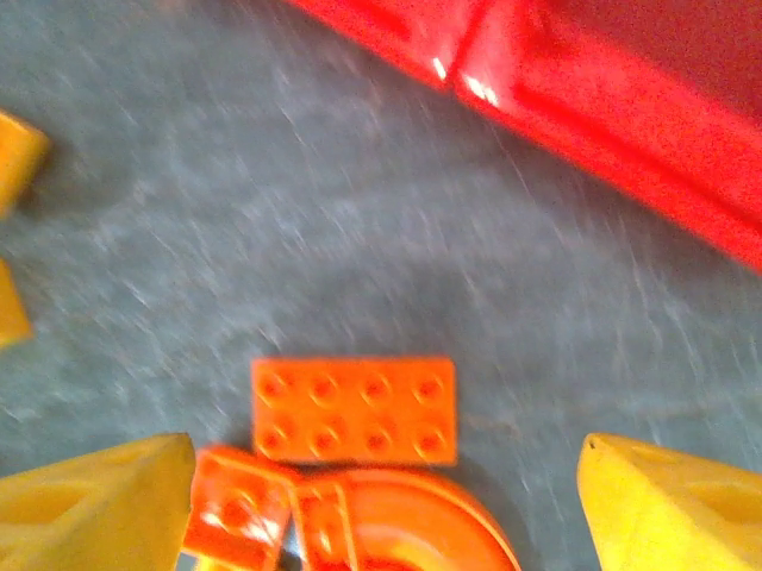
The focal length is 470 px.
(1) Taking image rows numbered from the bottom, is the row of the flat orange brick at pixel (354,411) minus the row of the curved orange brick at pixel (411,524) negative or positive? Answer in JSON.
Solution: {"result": "positive"}
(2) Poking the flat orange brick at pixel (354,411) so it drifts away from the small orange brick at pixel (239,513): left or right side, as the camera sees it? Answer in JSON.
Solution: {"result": "left"}
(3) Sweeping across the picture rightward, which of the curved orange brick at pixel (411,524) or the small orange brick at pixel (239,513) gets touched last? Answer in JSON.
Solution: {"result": "the curved orange brick"}
